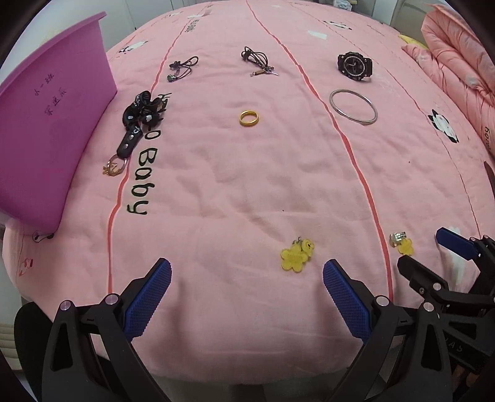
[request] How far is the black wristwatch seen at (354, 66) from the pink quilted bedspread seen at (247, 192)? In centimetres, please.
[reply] 30.0 cm
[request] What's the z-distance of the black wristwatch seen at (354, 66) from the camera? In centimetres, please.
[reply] 21.9 cm
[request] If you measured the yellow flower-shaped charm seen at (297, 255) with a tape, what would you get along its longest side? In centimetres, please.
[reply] 3.0 cm
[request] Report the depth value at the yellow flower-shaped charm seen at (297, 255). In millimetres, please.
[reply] 137 mm
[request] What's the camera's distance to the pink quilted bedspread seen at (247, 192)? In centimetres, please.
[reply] 16.0 cm
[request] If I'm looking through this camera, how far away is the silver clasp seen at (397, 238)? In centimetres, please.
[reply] 13.4 cm
